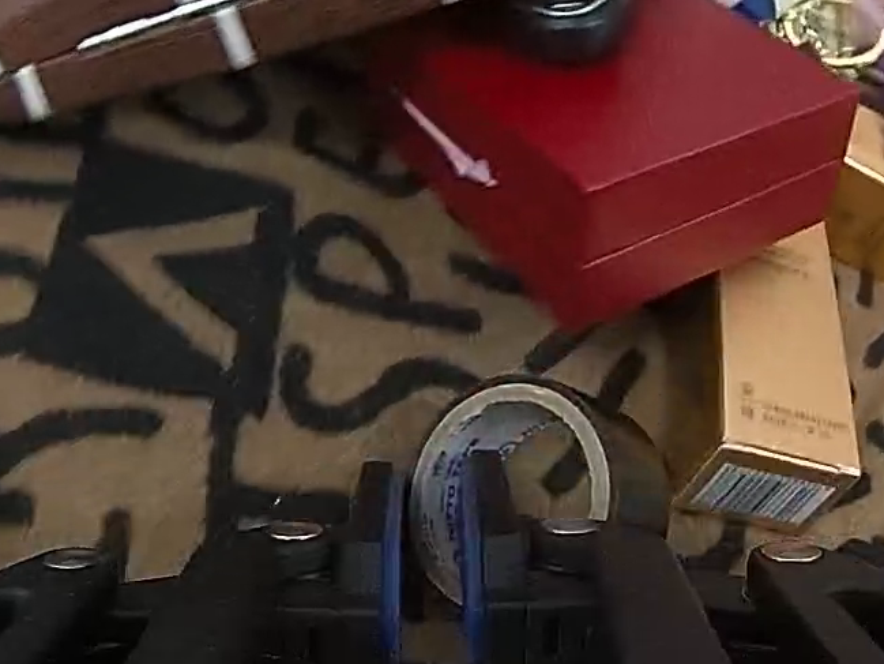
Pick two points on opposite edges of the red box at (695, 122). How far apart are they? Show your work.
Real span ≈ 8.1 cm
Edge pixels: (438, 197), (841, 81)
Span in pixels = sqrt((841 - 438)^2 + (197 - 81)^2) = 419 px
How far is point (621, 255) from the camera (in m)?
0.172
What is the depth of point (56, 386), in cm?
16.4
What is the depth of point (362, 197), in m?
0.211
